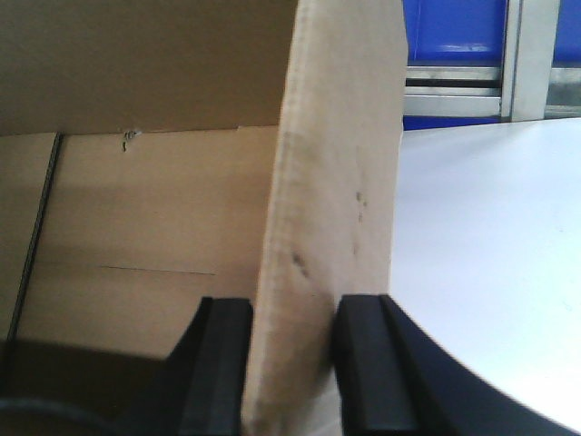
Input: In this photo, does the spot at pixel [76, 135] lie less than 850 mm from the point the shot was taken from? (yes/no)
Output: yes
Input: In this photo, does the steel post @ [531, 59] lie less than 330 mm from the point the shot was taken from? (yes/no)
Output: no
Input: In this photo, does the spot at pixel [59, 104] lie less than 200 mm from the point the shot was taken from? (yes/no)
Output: no
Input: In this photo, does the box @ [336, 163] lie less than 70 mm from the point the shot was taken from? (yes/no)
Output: no
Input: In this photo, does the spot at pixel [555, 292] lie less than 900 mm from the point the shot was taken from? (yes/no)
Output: yes
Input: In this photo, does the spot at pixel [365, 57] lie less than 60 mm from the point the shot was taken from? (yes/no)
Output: no
